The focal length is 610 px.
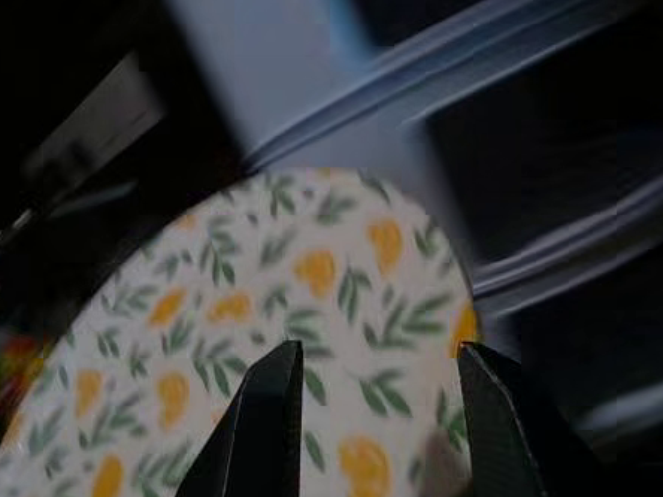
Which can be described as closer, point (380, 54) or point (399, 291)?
point (399, 291)

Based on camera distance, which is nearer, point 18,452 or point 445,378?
point 445,378

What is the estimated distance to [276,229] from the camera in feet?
0.709

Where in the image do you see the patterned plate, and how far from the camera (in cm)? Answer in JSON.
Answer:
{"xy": [224, 360], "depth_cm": 19.2}

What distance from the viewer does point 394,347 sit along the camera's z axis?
0.153m

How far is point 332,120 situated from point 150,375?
152 millimetres

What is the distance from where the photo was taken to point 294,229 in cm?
21.0

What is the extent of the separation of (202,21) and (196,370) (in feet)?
0.719

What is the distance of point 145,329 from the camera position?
22.8cm

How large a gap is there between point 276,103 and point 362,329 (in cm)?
18.5

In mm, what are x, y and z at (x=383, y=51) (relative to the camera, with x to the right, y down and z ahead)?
(23, -88, 275)

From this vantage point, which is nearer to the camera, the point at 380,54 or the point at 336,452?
the point at 336,452

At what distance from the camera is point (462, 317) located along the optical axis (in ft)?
0.480

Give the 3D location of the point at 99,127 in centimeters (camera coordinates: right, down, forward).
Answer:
(-31.7, -16.5, 83.1)

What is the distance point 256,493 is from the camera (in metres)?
0.070

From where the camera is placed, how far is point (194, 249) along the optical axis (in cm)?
23.9

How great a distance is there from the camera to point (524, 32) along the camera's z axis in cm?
26.8

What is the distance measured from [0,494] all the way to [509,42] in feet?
0.906
